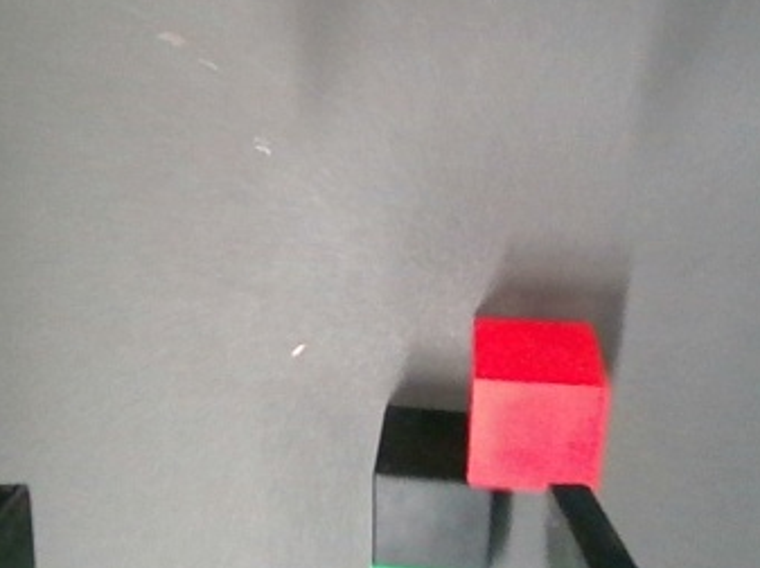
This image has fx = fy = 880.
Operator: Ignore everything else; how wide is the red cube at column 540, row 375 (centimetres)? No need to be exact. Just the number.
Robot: 4
